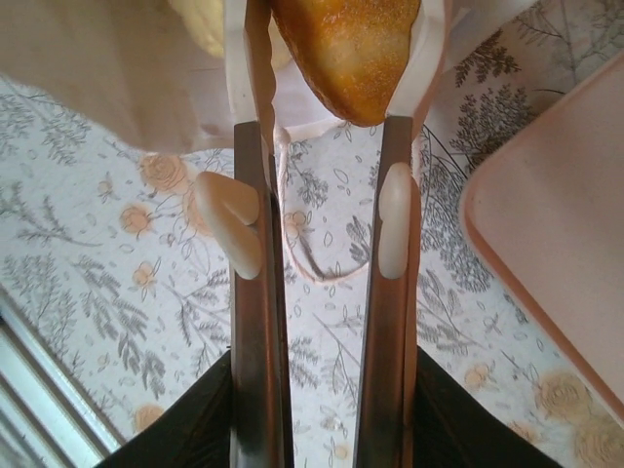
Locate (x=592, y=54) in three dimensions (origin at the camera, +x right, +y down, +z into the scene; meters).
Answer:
(0.149, -0.098, 0.201)

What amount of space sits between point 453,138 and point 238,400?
0.620 ft

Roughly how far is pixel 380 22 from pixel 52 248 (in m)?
0.26

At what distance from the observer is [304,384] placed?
243 mm

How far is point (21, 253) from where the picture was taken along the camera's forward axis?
0.26 meters

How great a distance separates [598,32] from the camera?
199 mm

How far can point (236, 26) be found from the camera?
0.314 ft

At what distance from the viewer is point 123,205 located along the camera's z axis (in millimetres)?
246

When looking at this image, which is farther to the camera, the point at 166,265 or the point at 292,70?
the point at 166,265

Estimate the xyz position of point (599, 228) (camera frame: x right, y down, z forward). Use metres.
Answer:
(0.158, -0.005, 0.207)

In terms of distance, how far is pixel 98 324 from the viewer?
25.8 centimetres

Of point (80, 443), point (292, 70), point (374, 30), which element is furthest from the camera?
point (80, 443)

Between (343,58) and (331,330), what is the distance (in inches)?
6.52

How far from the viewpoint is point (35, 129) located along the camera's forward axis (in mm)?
248

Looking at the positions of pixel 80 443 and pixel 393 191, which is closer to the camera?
pixel 393 191

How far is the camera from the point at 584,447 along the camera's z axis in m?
0.22

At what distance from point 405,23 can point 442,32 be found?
18 mm
